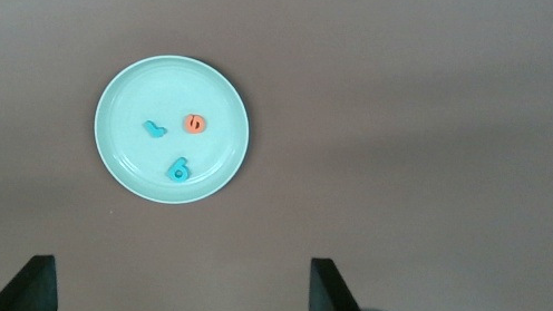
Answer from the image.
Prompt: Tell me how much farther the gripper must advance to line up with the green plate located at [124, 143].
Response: Around 16.3 in.

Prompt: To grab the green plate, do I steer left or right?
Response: Left.

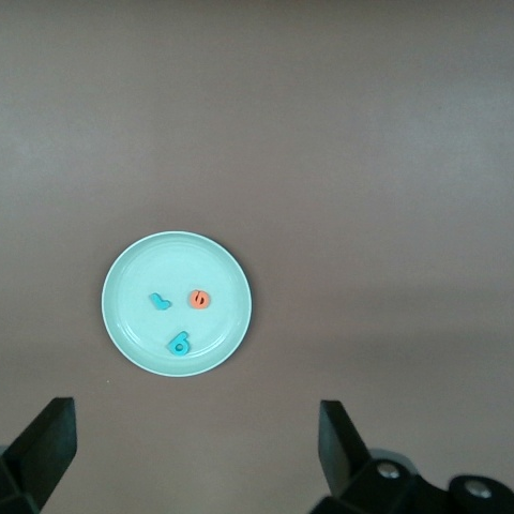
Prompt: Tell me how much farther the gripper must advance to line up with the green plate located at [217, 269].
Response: Around 15.7 in.

